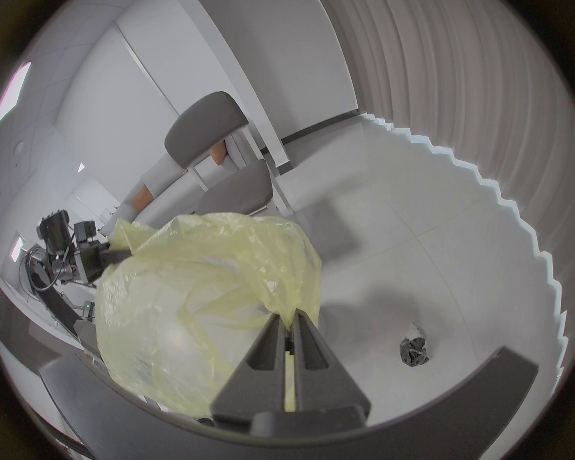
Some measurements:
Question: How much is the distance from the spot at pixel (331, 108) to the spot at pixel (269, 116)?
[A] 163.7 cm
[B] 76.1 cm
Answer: [B]

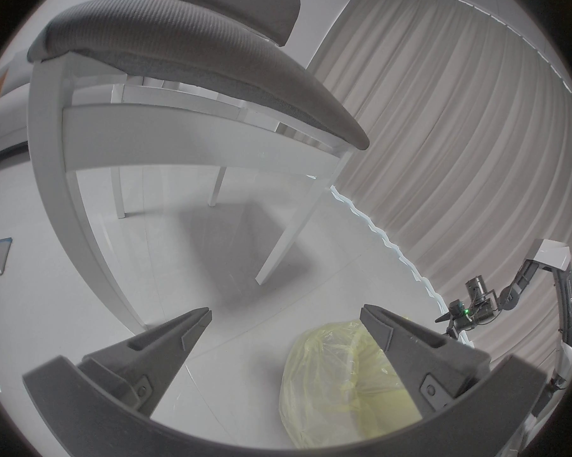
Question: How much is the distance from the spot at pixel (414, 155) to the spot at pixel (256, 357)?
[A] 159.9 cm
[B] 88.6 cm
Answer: [A]

